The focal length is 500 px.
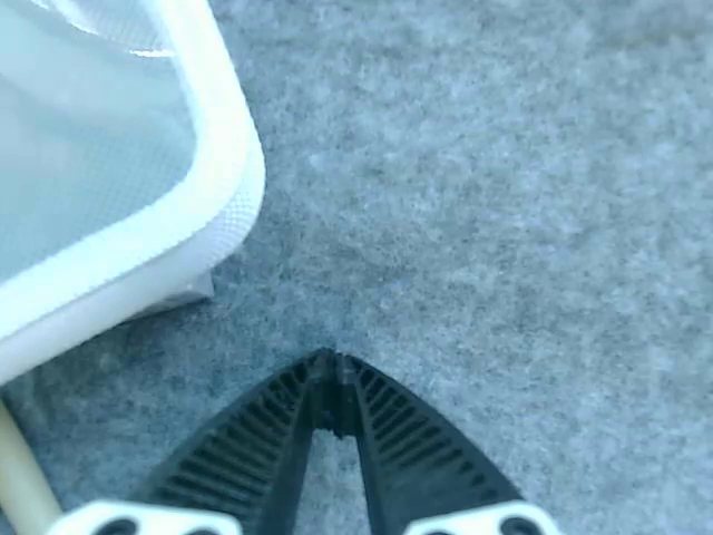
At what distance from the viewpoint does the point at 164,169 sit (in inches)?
5.79

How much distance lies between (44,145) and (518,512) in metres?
0.159

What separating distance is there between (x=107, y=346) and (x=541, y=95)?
0.143 m

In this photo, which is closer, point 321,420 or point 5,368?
point 5,368

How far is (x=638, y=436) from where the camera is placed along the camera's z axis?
0.131 m

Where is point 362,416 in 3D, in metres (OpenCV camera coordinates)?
(-0.002, 0.031, 0.104)

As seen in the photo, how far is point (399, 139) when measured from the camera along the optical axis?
146mm

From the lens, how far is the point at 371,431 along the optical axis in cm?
9.9

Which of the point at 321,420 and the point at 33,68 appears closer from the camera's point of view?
the point at 321,420

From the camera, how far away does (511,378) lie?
0.135 m

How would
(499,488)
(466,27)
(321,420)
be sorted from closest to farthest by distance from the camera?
(499,488), (321,420), (466,27)

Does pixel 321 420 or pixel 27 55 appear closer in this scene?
pixel 321 420

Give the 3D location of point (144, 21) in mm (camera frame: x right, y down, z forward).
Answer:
(-69, -75, 154)

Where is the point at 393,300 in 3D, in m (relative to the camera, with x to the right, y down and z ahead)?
(0.007, 0.009, 0.140)

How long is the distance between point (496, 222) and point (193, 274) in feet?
0.270

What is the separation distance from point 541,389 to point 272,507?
0.080m

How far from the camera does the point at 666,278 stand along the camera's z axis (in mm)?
137

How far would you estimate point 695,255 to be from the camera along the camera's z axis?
0.138 metres

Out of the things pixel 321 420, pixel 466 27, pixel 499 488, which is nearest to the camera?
pixel 499 488

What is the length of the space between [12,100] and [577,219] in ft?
0.562

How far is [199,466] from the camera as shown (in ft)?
0.286

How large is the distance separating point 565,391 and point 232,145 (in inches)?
4.08

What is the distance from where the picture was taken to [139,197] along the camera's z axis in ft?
0.479
